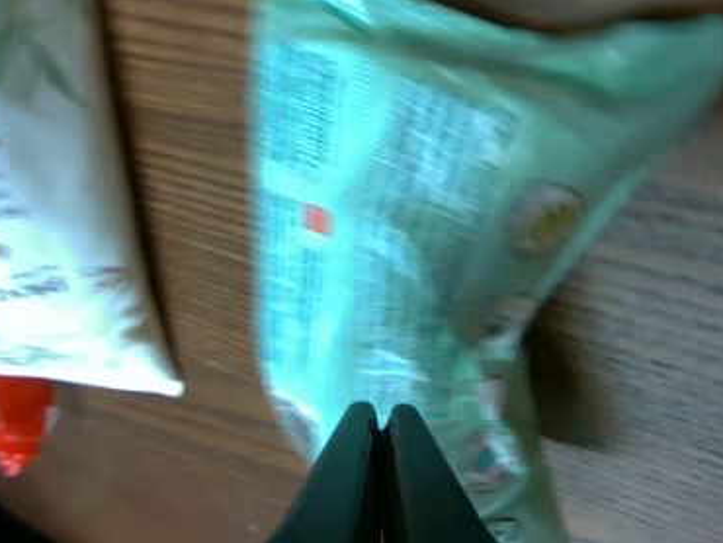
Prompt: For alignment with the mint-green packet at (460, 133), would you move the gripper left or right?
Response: Right.

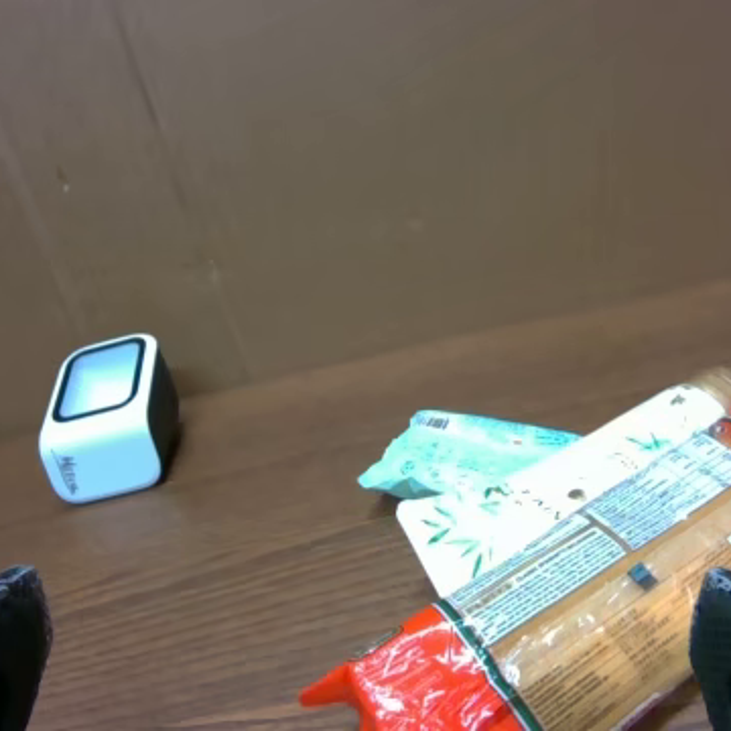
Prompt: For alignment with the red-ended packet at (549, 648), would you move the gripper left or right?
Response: Right.

